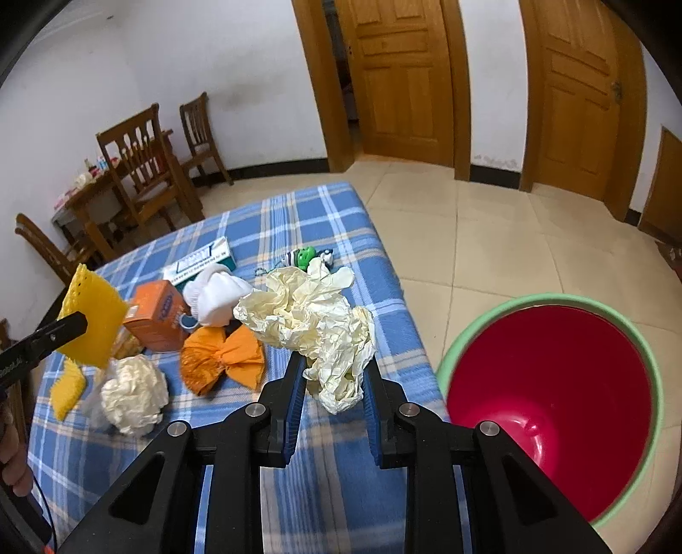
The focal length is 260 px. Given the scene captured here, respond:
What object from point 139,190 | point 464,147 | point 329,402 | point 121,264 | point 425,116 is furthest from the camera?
point 425,116

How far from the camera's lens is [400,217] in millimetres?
1272

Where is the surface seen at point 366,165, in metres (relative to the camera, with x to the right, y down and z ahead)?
(0.235, -0.953, 1.822)

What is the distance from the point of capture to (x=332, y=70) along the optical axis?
1.321 metres

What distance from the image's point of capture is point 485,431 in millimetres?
64

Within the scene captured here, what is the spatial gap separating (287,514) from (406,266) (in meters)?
1.000

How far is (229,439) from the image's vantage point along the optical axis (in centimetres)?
6.2

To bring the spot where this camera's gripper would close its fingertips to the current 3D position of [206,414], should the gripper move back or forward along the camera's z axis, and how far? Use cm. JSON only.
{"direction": "forward", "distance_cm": 3.0}

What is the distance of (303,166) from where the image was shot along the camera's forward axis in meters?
1.861

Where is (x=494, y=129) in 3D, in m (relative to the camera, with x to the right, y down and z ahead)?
(0.940, -0.956, 1.124)

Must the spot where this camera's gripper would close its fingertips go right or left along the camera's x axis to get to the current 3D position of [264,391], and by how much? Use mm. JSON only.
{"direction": "left", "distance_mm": 27}

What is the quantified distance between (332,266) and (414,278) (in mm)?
800

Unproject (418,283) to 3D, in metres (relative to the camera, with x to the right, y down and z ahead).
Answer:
(0.311, -0.031, 0.956)

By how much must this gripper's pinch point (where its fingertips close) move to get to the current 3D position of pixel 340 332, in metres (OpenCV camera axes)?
(0.001, -0.020, -0.021)

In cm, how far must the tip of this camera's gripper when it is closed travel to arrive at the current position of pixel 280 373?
6.3

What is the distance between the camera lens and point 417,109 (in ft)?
4.772

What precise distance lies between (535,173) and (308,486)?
2083mm

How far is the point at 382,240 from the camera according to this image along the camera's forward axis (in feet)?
3.841

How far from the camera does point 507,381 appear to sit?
29.3 cm

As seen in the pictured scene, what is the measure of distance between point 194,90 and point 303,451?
2556mm

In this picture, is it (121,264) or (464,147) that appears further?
(464,147)

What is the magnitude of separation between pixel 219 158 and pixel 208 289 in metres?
2.279

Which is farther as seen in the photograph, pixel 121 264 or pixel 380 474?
pixel 121 264

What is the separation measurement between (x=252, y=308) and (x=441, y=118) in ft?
6.210

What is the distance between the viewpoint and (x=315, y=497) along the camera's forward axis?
11.3 centimetres

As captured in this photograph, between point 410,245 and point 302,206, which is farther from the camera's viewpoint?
point 410,245

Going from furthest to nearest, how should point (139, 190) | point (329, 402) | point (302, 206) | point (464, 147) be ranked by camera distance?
point (464, 147), point (139, 190), point (302, 206), point (329, 402)
